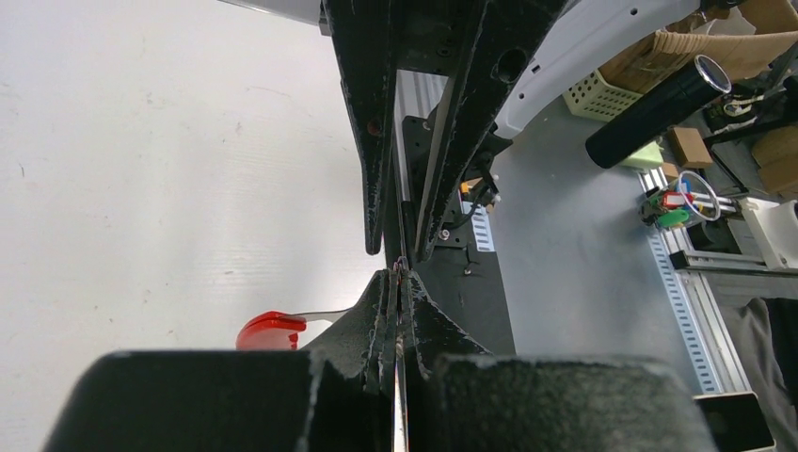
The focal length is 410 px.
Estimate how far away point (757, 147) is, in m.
3.178
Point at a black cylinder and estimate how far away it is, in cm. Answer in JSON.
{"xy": [696, 84], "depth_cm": 58.5}
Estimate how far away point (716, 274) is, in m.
0.743
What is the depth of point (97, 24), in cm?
44.9
